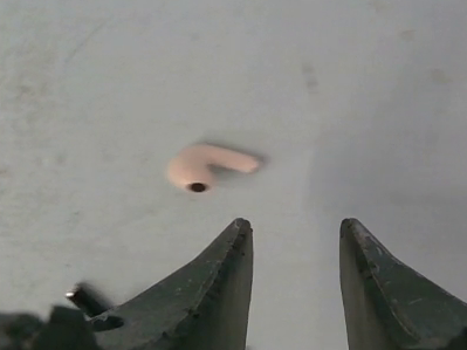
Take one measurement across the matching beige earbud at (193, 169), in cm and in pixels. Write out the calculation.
True size ≈ 2.7 cm
Edge pixels: (169, 179), (239, 152)
Size in the image = √((239 - 169)² + (179 - 152)²) = 75 px
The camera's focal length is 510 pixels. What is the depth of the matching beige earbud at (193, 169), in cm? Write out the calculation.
Distance from the camera = focal length × true size / size in the image = 510 × 2.7 / 75 = 18.4 cm
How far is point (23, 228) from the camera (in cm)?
18.2
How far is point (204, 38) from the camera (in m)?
0.17
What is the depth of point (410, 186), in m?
0.20
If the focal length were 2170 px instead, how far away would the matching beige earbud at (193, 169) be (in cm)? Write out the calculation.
Distance from the camera = focal length × true size / size in the image = 2170 × 2.7 / 75 = 78.1 cm
